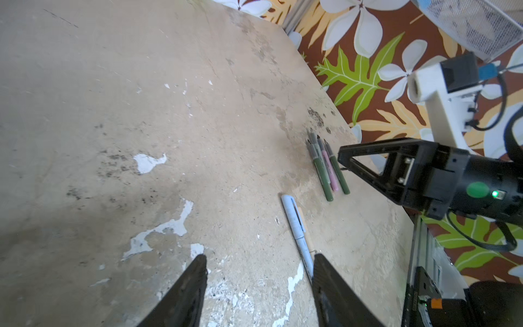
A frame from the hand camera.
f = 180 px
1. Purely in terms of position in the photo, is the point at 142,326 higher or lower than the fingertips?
The point at 142,326 is lower in the photo.
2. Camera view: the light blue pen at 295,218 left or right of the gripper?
Easy: right.
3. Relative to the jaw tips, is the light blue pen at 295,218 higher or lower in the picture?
In the picture, the light blue pen at 295,218 appears higher than the jaw tips.
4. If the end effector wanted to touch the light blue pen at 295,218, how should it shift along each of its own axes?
The gripper should go 51 mm to the right, 93 mm down and 132 mm forward.
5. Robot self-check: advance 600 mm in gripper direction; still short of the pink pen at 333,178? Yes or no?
No.
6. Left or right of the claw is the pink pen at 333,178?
Should be right.
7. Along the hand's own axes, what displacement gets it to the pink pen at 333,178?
In the end effector's own frame, reaching the pink pen at 333,178 takes a move of 150 mm to the right, 106 mm down and 251 mm forward.
